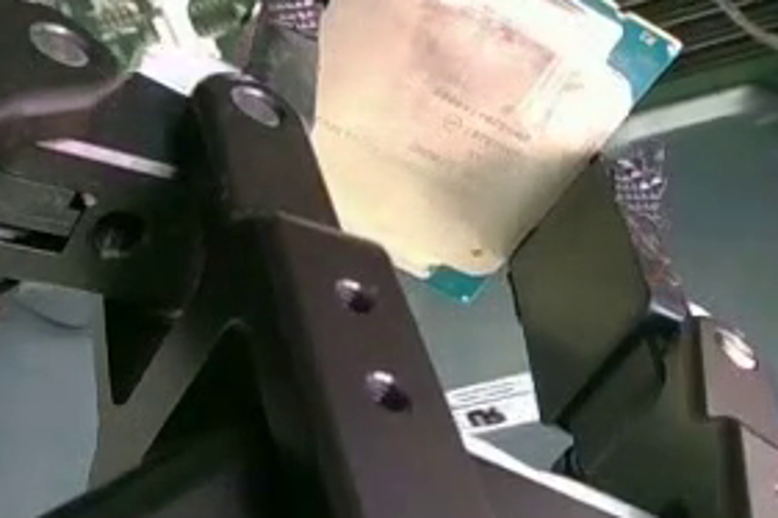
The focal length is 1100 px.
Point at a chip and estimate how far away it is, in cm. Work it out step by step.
Position in the image: (474, 81)
Opposite edges: (320, 23), (575, 174)
Apparent size = √((575 − 320)² + (174 − 23)²) = 296 px
Physical size ≈ 4.1 cm
Depth = focal length × physical size / apparent size = 1100 × 4.1 / 296 = 15.2 cm
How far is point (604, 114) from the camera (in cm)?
14.6
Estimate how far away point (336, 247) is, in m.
0.09
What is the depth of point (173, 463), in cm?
7.3
